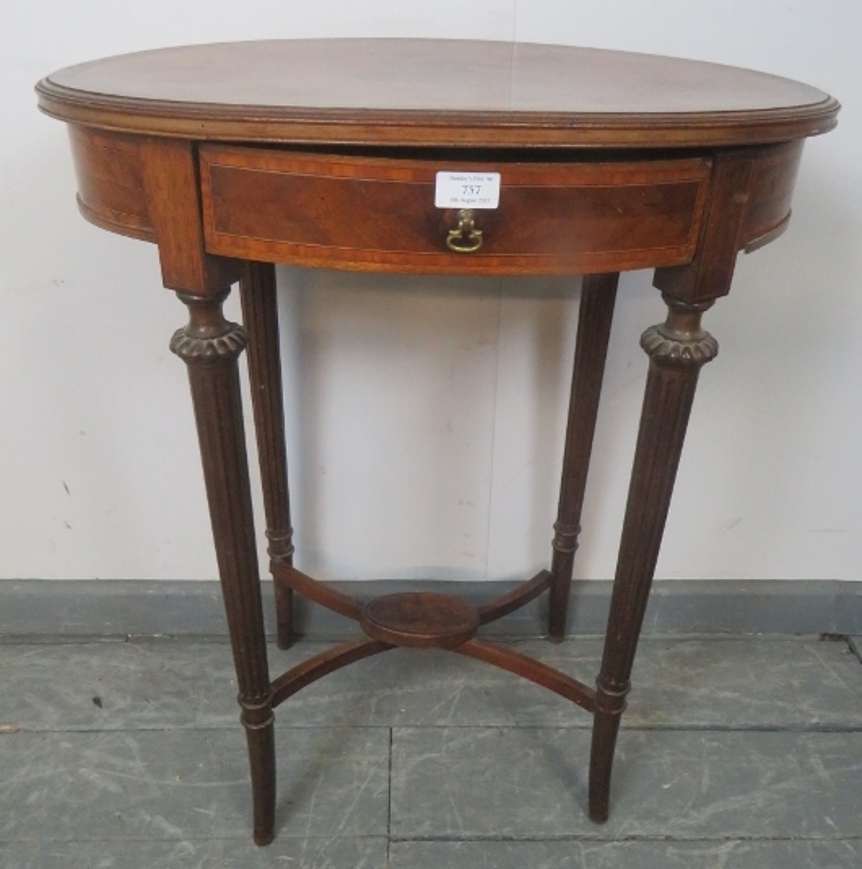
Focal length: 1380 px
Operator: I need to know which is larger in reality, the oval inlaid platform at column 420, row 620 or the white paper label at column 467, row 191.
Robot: oval inlaid platform
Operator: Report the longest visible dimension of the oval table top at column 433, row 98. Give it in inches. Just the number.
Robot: 24.1
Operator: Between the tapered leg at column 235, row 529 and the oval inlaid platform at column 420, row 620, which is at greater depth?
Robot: oval inlaid platform
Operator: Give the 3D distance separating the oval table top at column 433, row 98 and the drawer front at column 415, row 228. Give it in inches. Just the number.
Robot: 4.1
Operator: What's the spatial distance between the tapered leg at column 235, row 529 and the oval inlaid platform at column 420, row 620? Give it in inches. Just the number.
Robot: 13.1
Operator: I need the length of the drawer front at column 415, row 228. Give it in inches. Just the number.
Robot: 14.5
